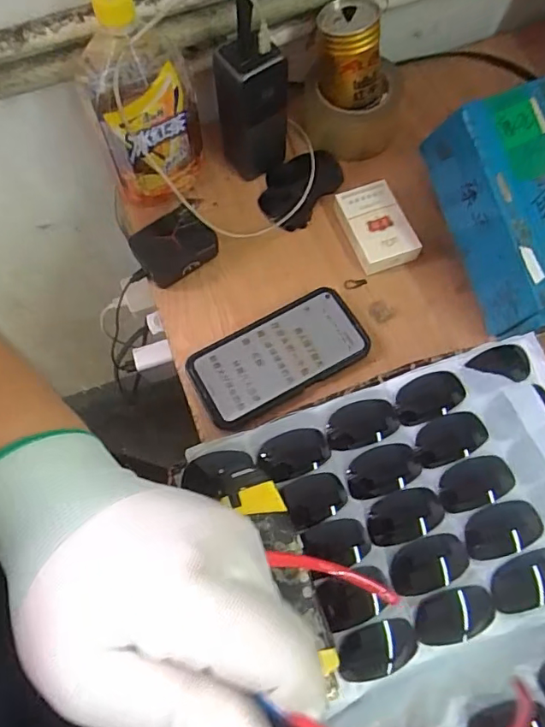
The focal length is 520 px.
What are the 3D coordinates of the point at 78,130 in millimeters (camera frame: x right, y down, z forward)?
(-206, -247, 557)

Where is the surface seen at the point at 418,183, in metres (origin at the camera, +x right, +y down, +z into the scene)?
(0.161, -0.198, 0.588)

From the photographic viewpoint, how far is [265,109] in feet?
1.673

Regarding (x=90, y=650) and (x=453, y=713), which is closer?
(x=90, y=650)

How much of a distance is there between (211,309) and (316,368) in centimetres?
12.2

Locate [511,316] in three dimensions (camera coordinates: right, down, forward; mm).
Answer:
(206, -41, 460)

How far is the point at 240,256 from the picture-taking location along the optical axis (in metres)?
0.545

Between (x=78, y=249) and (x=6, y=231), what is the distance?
0.092 meters

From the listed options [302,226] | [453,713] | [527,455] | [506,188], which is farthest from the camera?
[302,226]

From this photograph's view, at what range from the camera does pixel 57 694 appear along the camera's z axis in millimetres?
154

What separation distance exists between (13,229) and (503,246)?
0.590m

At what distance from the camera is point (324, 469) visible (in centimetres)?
37.9

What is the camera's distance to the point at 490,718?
33.9cm

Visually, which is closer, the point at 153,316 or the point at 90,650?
the point at 90,650

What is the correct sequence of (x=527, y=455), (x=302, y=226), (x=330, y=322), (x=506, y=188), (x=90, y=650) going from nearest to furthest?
(x=90, y=650)
(x=527, y=455)
(x=506, y=188)
(x=330, y=322)
(x=302, y=226)

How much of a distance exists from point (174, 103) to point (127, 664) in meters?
0.447

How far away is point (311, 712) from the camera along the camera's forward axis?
14.6cm

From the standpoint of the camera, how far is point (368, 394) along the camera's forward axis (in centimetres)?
40.2

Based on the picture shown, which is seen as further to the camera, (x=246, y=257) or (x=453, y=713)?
(x=246, y=257)

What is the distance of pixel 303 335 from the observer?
49.9 cm

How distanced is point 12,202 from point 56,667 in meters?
0.629

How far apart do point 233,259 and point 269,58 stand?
0.182 metres

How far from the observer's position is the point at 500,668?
13.50 inches
